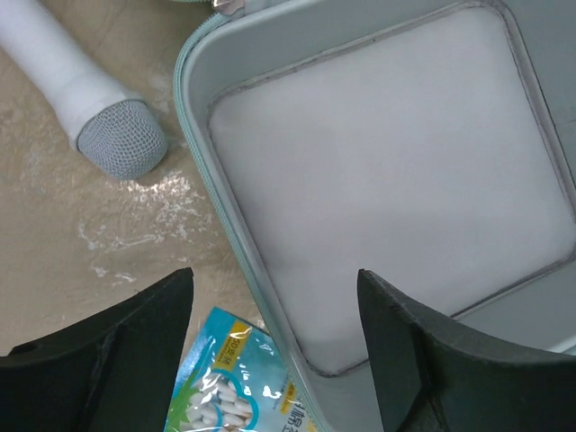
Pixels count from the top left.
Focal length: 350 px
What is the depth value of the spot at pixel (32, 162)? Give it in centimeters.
22.3 cm.
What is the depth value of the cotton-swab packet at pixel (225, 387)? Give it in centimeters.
22.8 cm.
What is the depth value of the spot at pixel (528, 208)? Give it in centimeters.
26.1 cm.
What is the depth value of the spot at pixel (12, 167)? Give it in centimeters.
22.1 cm.
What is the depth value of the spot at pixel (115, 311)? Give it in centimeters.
9.5 cm.
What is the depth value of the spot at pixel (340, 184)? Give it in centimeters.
24.2 cm.
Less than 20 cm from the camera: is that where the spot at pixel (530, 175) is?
No.
